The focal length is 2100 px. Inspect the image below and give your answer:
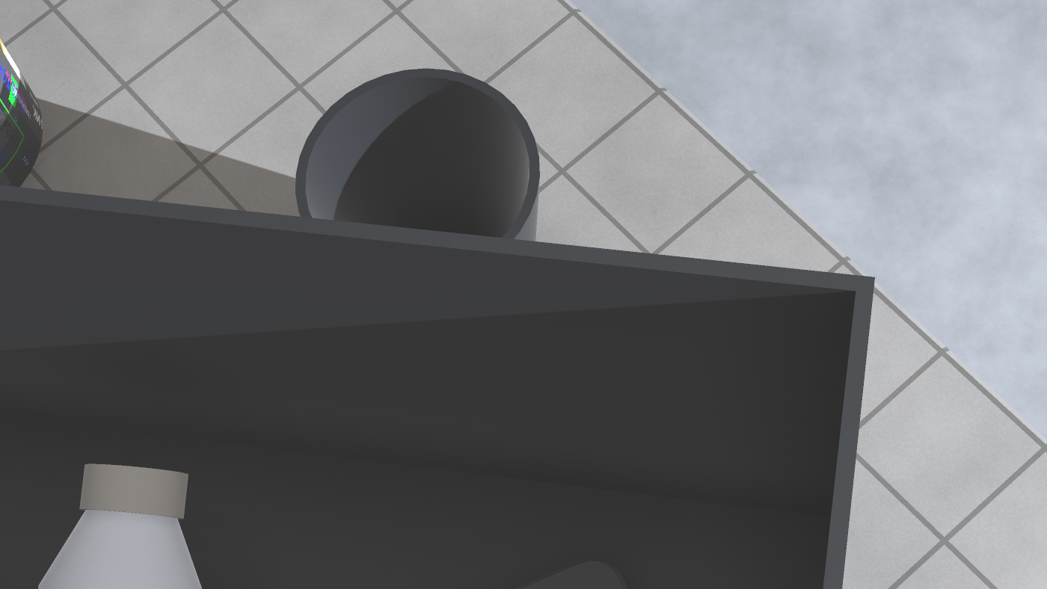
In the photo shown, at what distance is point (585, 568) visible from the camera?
635 mm

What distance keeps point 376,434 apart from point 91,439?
0.101m

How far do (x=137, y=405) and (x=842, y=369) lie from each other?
0.233 m

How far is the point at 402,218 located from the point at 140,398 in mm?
102

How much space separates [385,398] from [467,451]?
43 millimetres

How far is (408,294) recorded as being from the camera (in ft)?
1.763

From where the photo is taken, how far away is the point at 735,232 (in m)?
0.689

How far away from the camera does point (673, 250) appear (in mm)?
689

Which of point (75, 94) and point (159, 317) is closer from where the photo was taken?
point (159, 317)

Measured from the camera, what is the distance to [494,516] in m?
0.654

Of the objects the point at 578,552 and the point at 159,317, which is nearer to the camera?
the point at 159,317

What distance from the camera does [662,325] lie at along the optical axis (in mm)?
529

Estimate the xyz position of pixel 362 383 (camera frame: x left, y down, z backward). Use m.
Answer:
(0.046, 0.026, -0.603)

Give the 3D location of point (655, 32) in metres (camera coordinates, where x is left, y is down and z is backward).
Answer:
(-0.111, -0.220, -1.769)

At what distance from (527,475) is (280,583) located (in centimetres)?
8.4

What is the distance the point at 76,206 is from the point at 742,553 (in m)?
0.237

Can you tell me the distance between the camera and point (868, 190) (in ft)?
5.539

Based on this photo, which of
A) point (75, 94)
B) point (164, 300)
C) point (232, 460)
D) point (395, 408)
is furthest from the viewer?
point (75, 94)

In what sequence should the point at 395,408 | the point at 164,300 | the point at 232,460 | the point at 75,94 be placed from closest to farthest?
the point at 164,300 < the point at 395,408 < the point at 232,460 < the point at 75,94

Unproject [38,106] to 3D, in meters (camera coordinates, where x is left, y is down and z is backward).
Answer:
(0.168, -0.065, -0.726)

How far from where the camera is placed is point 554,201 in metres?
0.700

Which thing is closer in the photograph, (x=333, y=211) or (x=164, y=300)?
(x=164, y=300)

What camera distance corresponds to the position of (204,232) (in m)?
0.522
